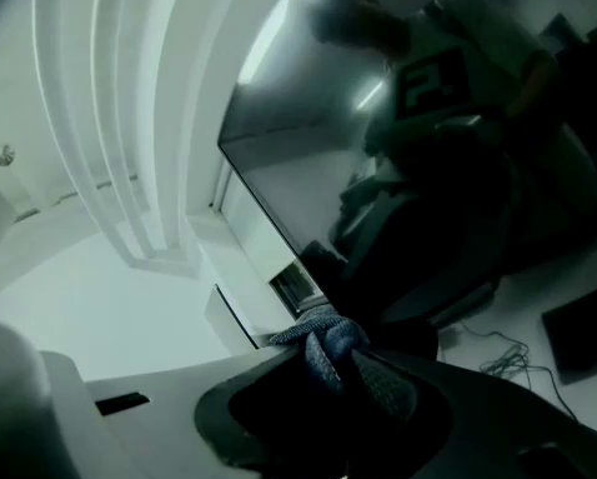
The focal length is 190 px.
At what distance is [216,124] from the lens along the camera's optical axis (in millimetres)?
712

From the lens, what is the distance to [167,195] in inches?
45.28

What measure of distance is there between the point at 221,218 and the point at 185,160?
18.47 inches

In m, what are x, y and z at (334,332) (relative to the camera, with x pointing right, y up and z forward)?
(0.018, -0.050, 0.093)

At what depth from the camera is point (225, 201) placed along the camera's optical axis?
1142 millimetres

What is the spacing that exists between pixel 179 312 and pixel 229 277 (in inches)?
35.64

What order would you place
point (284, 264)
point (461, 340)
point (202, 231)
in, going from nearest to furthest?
point (461, 340), point (284, 264), point (202, 231)

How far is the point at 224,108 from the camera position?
66.0 cm

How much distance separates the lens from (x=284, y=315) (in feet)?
3.686

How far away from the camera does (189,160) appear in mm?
795

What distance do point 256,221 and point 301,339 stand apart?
91.4 cm

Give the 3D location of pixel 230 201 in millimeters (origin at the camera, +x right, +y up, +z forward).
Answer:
(-400, 220, 1093)

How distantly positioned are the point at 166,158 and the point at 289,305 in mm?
1106

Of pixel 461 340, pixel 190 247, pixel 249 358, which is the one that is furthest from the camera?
pixel 190 247

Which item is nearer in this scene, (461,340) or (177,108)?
(461,340)

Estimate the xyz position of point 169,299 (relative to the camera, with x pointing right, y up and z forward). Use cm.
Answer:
(-119.6, -52.3, 154.5)

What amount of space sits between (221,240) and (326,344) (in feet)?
3.892

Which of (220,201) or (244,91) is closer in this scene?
(244,91)

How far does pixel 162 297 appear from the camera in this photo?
60.26 inches

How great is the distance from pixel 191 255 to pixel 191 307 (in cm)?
52.1

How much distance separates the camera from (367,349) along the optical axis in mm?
79

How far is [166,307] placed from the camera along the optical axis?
150.2cm

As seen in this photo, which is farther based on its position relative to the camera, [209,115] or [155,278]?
[155,278]
